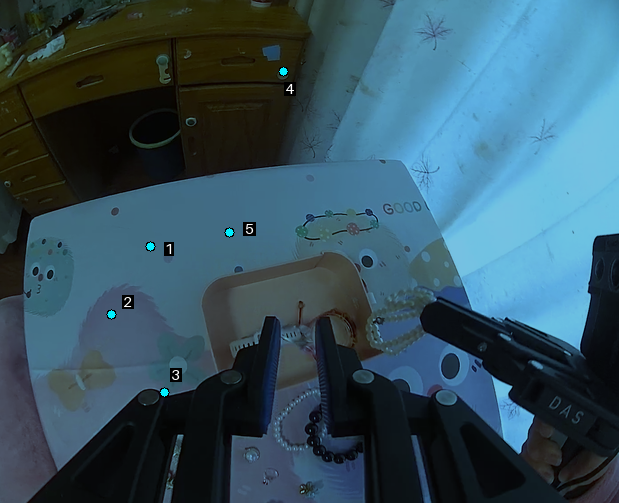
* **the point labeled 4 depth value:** 25.4 inches
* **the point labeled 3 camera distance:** 9.7 inches
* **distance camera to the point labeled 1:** 12.1 inches
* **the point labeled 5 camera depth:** 13.6 inches
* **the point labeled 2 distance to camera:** 10.3 inches
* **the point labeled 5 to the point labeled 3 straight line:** 8.5 inches
